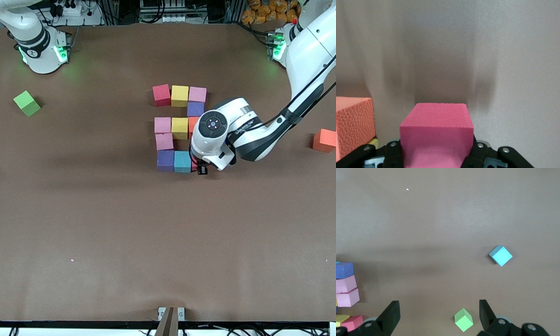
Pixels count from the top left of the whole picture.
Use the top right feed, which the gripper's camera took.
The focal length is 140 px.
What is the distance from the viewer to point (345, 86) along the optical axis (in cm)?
19.5

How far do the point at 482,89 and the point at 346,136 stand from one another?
167 mm

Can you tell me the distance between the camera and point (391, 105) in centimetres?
19.1

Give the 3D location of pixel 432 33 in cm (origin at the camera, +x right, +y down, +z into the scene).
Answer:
(-2.0, -6.4, 16.8)

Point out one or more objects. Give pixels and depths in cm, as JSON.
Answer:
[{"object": "pink block", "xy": [436, 134], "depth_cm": 10.7}]

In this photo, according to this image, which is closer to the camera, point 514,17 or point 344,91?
point 514,17

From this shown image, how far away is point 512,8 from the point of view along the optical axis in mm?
152

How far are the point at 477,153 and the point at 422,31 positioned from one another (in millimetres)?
147

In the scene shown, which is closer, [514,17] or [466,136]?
[466,136]

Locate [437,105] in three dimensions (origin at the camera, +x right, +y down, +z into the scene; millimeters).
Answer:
(-13, 23, 160)

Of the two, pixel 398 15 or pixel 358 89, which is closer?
pixel 398 15

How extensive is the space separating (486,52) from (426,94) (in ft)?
0.309

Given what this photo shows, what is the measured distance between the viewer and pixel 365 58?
7.26 inches

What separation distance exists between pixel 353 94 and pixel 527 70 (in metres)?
0.238

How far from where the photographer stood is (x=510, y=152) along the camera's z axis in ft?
0.336

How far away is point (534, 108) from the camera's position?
167mm

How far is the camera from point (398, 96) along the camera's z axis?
18.7 centimetres

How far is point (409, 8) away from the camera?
166mm
